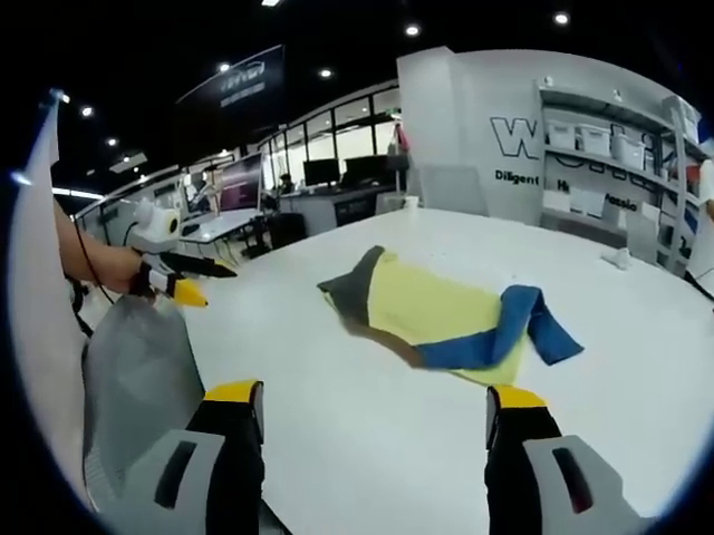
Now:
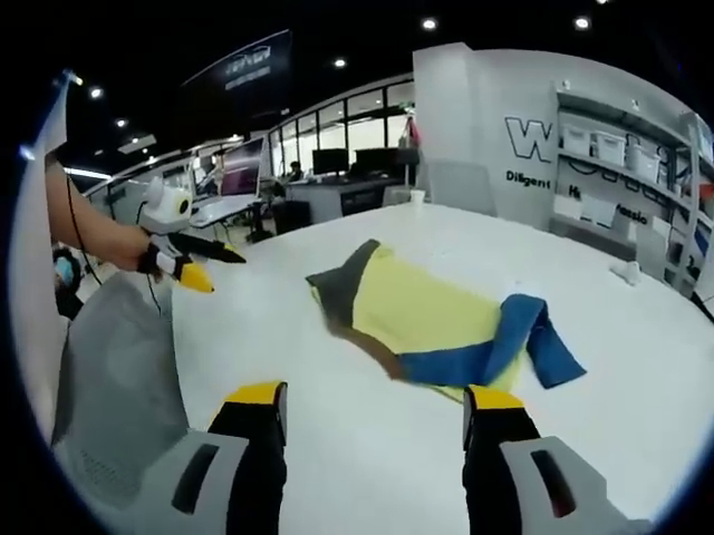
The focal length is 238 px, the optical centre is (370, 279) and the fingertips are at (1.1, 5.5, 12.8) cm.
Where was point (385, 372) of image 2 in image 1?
[404, 362]
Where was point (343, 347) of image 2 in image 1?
[362, 344]
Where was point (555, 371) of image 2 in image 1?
[555, 350]
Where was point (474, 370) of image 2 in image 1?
[483, 354]
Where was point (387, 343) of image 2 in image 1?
[404, 337]
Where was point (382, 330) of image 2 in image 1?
[397, 326]
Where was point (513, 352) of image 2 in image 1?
[516, 337]
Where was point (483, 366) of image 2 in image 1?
[490, 350]
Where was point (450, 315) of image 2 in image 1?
[456, 309]
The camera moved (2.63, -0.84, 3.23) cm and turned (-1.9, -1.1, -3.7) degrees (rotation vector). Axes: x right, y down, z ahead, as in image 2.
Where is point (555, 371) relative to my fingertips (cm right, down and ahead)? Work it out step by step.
In image 1: (555, 350)
Lens distortion: too large to triangulate
Depth ~ 23.0 cm
Right of the camera ~ 24.9 cm
Down from the camera ~ 12.4 cm
Offset = (right, down, depth) - fingertips = (24.9, 12.4, 23.0) - (1.1, 5.5, 12.8) = (23.8, 6.9, 10.2) cm
Would closing now pinch that exact spot? no
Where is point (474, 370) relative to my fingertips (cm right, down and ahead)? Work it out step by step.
In image 1: (483, 354)
Lens distortion: significant, but it mostly cancels in the depth
With the camera's turn undone = (483, 354) rotated by (1.9, 1.1, 3.7) degrees = (483, 353)
Shift in y = 353 - 370 = -17 px
Pixels from centre = 353 - 279 = 74 px
Depth = (focal length * move down - pixels from centre * move ahead) / shift = (238 * (-0.84) - 74 * 3.23) / (-17) = (-199.92 - 239.02) / (-17) = -438.94 / (-17) = 25.8 cm
Right of the camera ~ 12.9 cm
Down from the camera ~ 11.3 cm
Offset = (right, down, depth) - fingertips = (12.9, 11.3, 25.8) - (1.1, 5.5, 12.8) = (11.8, 5.8, 13.0) cm
Would closing now pinch that exact spot? no
